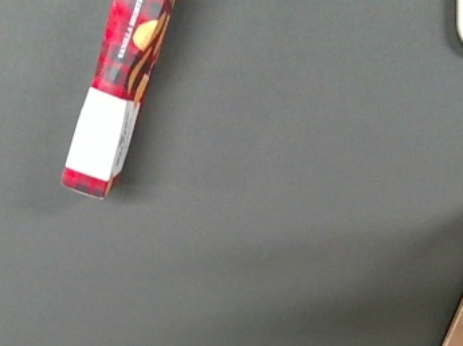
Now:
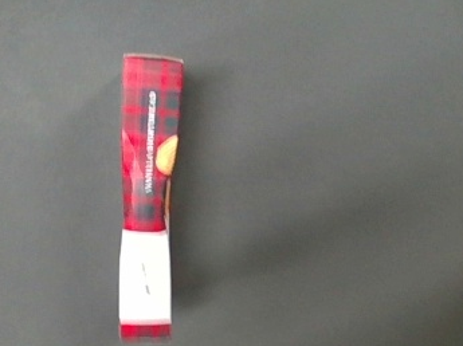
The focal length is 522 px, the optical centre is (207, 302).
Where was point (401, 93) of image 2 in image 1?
[363, 69]
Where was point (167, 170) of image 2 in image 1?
[141, 47]
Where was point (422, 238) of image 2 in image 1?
[348, 203]
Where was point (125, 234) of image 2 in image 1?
[91, 91]
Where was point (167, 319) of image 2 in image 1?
[105, 177]
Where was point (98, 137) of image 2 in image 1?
[99, 19]
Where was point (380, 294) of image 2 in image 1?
[300, 242]
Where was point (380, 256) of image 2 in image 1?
[309, 208]
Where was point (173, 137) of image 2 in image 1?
[154, 21]
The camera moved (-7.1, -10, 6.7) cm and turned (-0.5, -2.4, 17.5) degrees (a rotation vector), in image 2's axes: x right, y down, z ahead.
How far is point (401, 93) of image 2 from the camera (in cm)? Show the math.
In image 1: (363, 69)
Lens distortion: small
Without the rotation = (363, 69) rotated by (0.5, 2.4, -17.5) degrees = (308, 21)
Parallax in x = 308 − 401 = -93 px
Pixels from centre = 308 − 207 = 101 px
Depth = (focal length × move right − pixels from centre × move ahead) ÷ parallax = (522 × (-7.1) − 101 × 6.7) ÷ (-93) = (-3706.2 − 676.7) ÷ (-93) = -4382.9 ÷ (-93) = 47.1 cm
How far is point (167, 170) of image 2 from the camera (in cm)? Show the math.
In image 1: (141, 47)
Lens distortion: small
Without the rotation = (141, 47) rotated by (0.5, 2.4, -17.5) degrees = (89, 72)
Parallax in y = 72 − 170 = -98 px
Pixels from centre = 72 − 302 = -230 px
Depth = (focal length × move down − pixels from centre × move ahead) ÷ parallax = (522 × (-10) − (-230) × 6.7) ÷ (-98) = (-5220 − (-1541)) ÷ (-98) = -3679 ÷ (-98) = 37.5 cm
